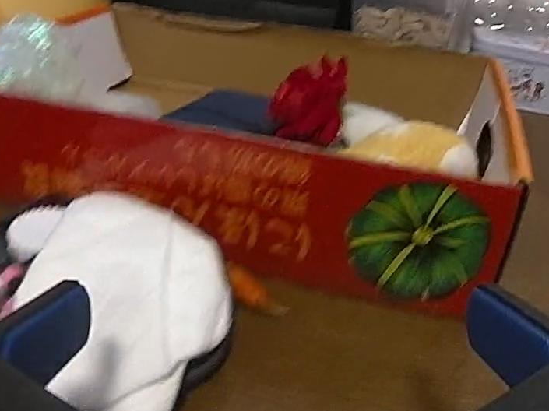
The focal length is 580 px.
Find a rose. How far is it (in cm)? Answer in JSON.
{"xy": [303, 106], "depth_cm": 29.4}
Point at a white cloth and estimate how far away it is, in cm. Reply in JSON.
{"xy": [152, 275], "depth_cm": 21.0}
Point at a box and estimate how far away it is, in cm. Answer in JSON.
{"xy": [307, 215], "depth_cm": 24.3}
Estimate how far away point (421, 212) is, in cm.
22.7
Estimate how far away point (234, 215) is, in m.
0.254
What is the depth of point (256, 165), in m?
0.240
